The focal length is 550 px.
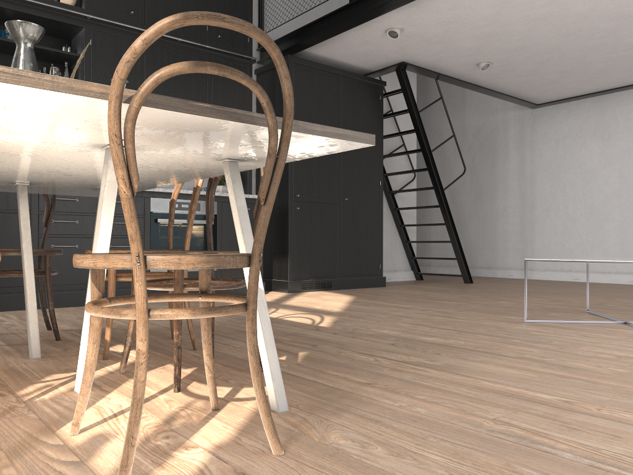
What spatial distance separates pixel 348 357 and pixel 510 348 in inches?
31.3

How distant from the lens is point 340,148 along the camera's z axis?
157 cm

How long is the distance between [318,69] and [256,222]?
13.3 ft

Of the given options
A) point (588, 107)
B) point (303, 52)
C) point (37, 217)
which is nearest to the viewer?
point (37, 217)

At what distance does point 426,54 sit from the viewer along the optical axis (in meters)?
5.70

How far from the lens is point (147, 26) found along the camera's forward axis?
15.6 feet

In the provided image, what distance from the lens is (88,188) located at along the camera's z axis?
2723 mm

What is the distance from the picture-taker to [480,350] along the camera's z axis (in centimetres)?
248

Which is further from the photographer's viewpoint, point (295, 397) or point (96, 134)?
point (295, 397)

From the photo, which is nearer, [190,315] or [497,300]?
[190,315]

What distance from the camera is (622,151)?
696 centimetres

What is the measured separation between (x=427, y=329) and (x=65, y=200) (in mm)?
2850

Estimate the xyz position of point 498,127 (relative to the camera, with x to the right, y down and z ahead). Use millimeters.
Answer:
(2767, -1749, 8333)

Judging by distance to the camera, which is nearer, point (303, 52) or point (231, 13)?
point (231, 13)

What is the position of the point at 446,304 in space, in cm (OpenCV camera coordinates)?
(104, 50, 442)

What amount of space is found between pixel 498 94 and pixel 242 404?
258 inches

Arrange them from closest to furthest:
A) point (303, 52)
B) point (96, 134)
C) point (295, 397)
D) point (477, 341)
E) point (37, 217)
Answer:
point (96, 134)
point (295, 397)
point (477, 341)
point (37, 217)
point (303, 52)

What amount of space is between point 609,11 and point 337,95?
2606 millimetres

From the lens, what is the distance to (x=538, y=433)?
1.38 m

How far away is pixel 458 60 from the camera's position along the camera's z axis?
5.89 metres

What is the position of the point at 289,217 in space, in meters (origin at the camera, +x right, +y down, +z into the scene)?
(-0.27, -0.25, 5.47)

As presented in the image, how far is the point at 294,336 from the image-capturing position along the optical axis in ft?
9.37

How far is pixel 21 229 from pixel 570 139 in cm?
708
